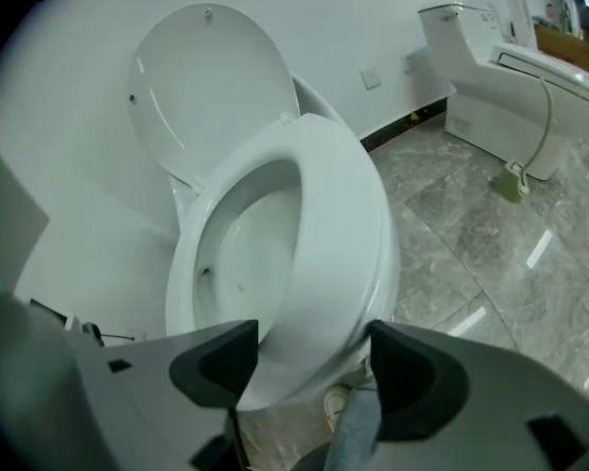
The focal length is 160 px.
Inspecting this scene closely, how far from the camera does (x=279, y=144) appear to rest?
0.239 meters

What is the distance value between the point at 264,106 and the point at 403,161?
665 mm

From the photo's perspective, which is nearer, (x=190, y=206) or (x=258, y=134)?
(x=258, y=134)

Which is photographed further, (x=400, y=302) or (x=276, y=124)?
(x=400, y=302)

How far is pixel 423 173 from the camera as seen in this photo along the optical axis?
52.6 centimetres

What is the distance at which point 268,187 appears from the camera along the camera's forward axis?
13.63 inches

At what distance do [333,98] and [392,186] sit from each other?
0.456m

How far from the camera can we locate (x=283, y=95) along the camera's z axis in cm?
25.9

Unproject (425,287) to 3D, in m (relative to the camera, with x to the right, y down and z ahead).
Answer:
(0.368, 0.146, 0.354)

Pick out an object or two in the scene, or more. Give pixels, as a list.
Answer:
- grey marble floor (497, 238)

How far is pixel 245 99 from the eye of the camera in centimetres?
26.9

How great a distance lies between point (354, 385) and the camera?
0.322 m

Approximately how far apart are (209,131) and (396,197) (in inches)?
25.23

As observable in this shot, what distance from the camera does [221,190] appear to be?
1.009 feet

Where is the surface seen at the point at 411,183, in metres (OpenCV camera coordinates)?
(0.471, -0.218, 0.539)

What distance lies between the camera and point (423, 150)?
577mm

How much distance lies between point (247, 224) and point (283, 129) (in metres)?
0.222

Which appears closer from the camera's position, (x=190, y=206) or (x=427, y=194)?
(x=190, y=206)
